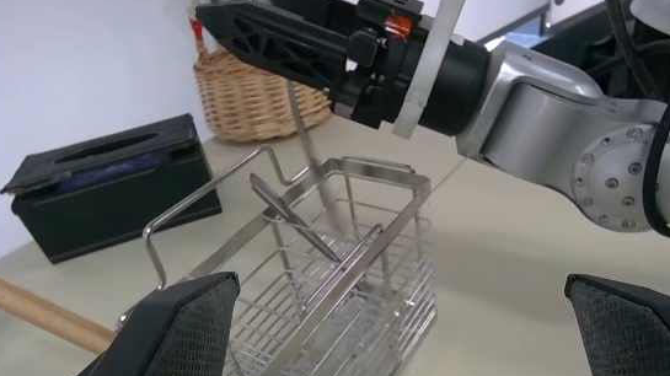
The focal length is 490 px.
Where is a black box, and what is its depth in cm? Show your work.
Position in the image: (100, 197)
Opposite edges: (19, 217), (206, 157)
Span in the image = sqrt((206 - 19)^2 + (217 - 157)^2) = 196 px
True span ≈ 19.6 cm
Distance from the camera = focal length * true span / span in the image = 490 * 19.6 / 196 = 49.0 cm
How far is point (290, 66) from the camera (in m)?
0.228
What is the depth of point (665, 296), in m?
0.080
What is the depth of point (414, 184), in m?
0.288
